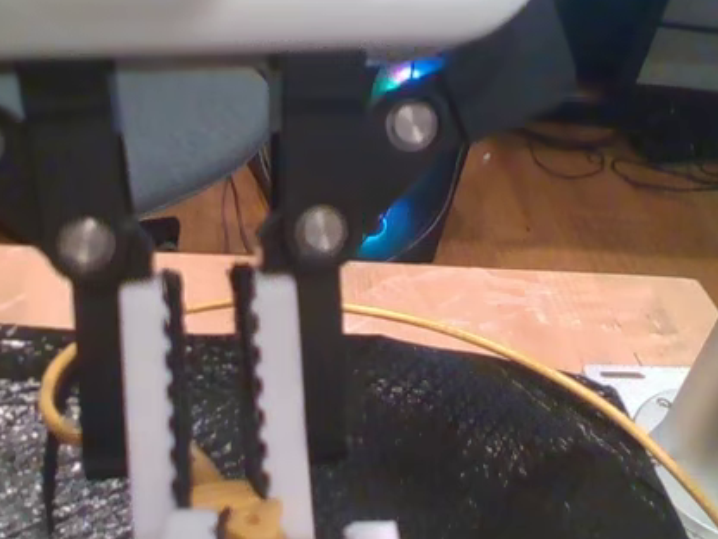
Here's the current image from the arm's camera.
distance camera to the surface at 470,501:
0.525 m
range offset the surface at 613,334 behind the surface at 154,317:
0.673 m
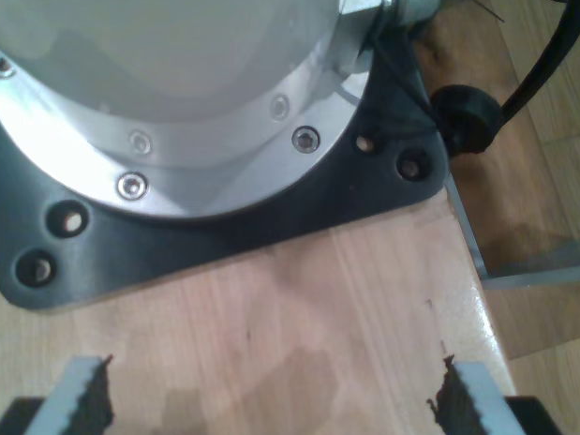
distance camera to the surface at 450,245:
0.194 m
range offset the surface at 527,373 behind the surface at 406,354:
0.730 m
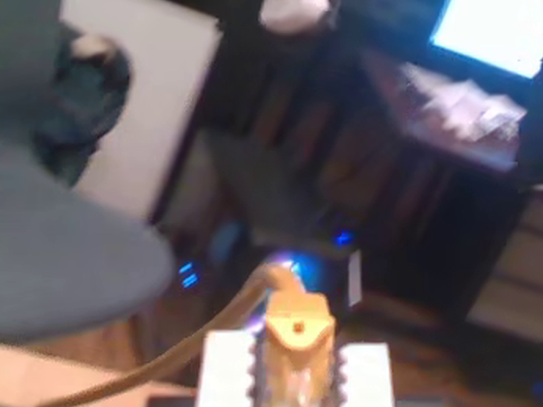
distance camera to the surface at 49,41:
1.621 m
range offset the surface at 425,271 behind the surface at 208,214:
0.760 m
